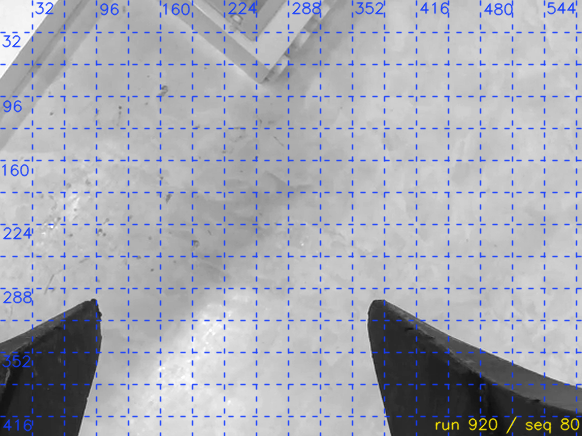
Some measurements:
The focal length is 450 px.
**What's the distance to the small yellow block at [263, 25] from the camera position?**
8.0 inches.

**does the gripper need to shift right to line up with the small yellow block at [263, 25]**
Yes.

